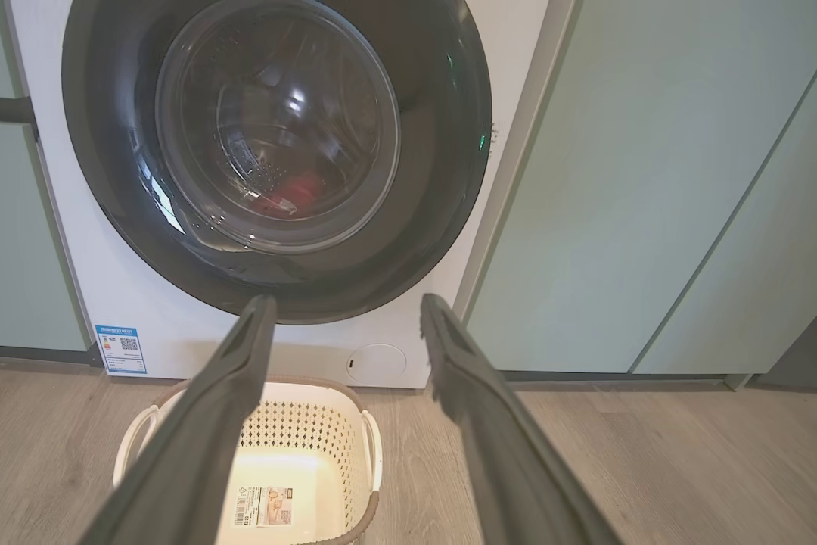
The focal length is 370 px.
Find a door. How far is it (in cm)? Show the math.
Pixel: (436, 151)
Edges: (79, 162), (486, 162)
Apparent size = 486 - 79 = 407 px
True size ≈ 49.1 cm
Distance = focal length × true size / apparent size = 370 × 49.1 / 407 = 44.6 cm
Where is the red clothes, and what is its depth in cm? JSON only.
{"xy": [288, 193], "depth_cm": 53.1}
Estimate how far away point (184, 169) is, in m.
0.503
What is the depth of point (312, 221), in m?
0.541
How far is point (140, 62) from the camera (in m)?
0.412
